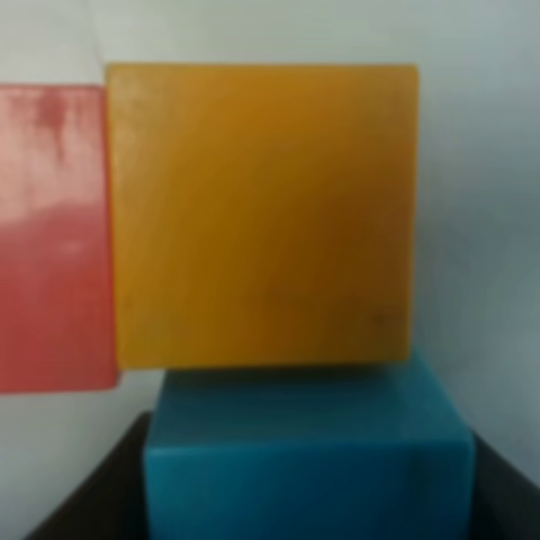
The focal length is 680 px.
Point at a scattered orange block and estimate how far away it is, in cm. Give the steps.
Location: (263, 179)
Endpoints: (262, 65), (262, 365)
Span in the image = 365 - 65 = 300 px
Physical span: about 3.9 cm
Depth = focal length * physical span / span in the image = 680 * 3.9 / 300 = 8.8 cm
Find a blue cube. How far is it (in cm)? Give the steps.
Location: (331, 452)
Endpoints: (144, 448), (473, 448)
Span in the image = 473 - 144 = 329 px
Physical span: about 4.3 cm
Depth = focal length * physical span / span in the image = 680 * 4.3 / 329 = 8.9 cm
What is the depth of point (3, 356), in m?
0.090
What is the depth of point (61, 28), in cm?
11.8
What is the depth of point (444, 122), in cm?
12.6
